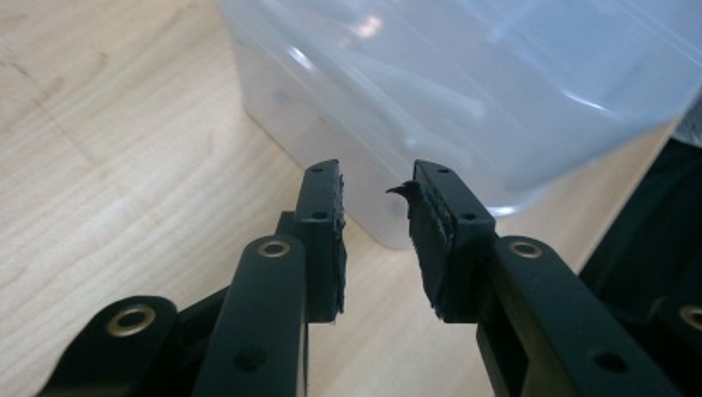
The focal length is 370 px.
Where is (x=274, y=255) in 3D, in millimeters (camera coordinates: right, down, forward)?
(-15, 12, 75)

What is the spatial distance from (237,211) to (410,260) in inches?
4.81

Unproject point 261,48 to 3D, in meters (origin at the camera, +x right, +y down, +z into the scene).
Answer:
(-0.043, -0.071, 0.176)

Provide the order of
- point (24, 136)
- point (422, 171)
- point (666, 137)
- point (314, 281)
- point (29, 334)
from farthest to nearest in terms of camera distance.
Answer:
point (666, 137) → point (24, 136) → point (29, 334) → point (422, 171) → point (314, 281)

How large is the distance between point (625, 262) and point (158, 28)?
401 mm

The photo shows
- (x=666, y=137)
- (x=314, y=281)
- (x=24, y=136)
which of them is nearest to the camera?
(x=314, y=281)

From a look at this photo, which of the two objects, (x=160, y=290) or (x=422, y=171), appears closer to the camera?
(x=422, y=171)

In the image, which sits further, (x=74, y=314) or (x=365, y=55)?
(x=365, y=55)

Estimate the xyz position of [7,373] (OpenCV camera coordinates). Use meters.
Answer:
(-0.186, 0.095, 0.199)

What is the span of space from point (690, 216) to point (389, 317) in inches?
9.83

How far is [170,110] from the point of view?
0.853ft

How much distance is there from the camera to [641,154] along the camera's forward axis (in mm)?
323

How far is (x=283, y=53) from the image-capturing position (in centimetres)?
17.0

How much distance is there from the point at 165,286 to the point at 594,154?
34.2cm

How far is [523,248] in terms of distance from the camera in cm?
7.8

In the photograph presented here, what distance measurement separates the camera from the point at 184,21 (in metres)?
0.28

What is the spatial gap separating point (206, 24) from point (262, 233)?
0.17 meters

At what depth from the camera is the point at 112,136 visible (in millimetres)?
247

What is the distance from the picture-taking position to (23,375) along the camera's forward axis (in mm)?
200

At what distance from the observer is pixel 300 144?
0.24 metres

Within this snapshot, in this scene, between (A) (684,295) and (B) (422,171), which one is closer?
(B) (422,171)

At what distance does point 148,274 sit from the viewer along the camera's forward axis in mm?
226

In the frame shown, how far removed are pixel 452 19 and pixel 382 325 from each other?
0.848 ft
